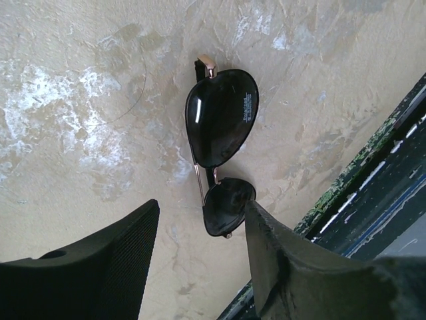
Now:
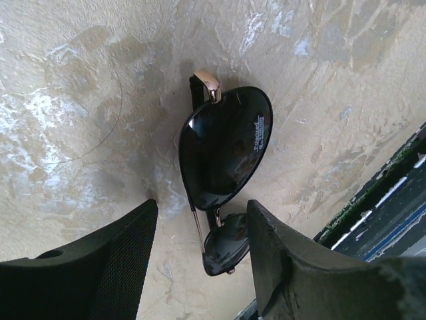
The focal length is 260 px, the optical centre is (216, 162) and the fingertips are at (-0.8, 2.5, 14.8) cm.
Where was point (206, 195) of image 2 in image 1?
[206, 156]
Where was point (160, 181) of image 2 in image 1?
[171, 146]
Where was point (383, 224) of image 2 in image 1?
[369, 209]
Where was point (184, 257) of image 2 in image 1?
[189, 222]
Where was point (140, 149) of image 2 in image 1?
[157, 118]
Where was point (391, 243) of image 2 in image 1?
[379, 228]
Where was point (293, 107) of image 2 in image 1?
[276, 90]
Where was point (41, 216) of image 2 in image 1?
[80, 170]
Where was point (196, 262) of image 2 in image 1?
[199, 228]
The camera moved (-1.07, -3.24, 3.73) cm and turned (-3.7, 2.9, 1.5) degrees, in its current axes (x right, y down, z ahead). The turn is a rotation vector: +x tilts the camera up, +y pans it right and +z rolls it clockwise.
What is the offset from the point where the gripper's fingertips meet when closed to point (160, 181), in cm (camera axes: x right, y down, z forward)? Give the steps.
In image 1: (171, 146)
Lens distortion: small
With the camera's turn undone = (171, 146) rotated by (3.7, -2.9, -1.5) degrees = (156, 130)
Shift in y = 130 − 181 = -51 px
Pixels from centre = 130 − 162 = -32 px
Depth = (focal length × move down − pixels from centre × move ahead) / shift = (260 × (-3.24) − (-32) × 3.73) / (-51) = (-842.4 − (-119.36)) / (-51) = -723.04 / (-51) = 14.2 cm
Right of the camera = (x − centre x) × depth / focal length = (160 − 216) × 14.2 / 260 = -3.1 cm
Down from the camera = (y − centre y) × depth / focal length = (181 − 162) × 14.2 / 260 = 1.0 cm
Offset = (right, down, depth) − fingertips = (-3.1, 1.0, 14.2) − (-0.8, 2.5, 14.8) = (-2.3, -1.5, -0.6) cm
Is that point where the fingertips would close? maybe
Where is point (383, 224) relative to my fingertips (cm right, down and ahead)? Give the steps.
In image 1: (369, 209)
Lens distortion: small
With the camera's turn undone = (369, 209) rotated by (3.7, -2.9, -1.5) degrees = (351, 187)
Shift in y = 187 − 224 = -37 px
Pixels from centre = 187 − 162 = 25 px
Depth = (focal length × move down − pixels from centre × move ahead) / shift = (260 × (-3.24) − 25 × 3.73) / (-37) = (-842.4 − 93.25) / (-37) = -935.65 / (-37) = 25.3 cm
Right of the camera ≈ 16.5 cm
Down from the camera ≈ 6.1 cm
Offset = (right, down, depth) − fingertips = (16.5, 6.1, 25.3) − (-0.8, 2.5, 14.8) = (17.3, 3.6, 10.5) cm
Is that point where the fingertips would close? no
